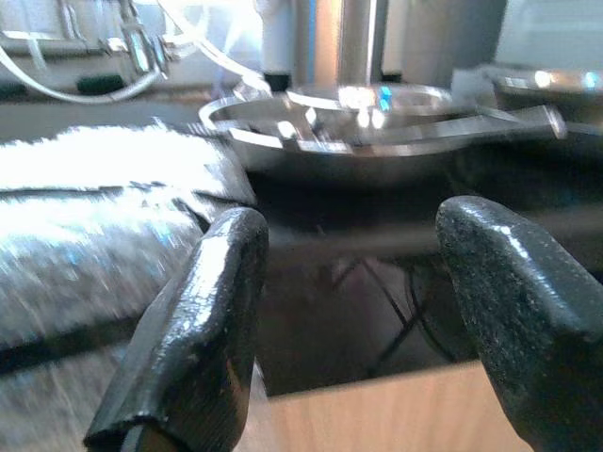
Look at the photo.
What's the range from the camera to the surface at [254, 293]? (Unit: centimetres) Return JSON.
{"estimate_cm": 7.5}
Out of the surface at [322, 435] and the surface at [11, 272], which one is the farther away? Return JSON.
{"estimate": "surface at [322, 435]"}
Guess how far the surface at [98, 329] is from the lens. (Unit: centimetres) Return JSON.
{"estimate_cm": 13.8}
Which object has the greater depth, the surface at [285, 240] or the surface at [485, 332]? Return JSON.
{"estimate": "surface at [285, 240]"}
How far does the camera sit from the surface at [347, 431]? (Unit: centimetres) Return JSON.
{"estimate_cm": 26.0}
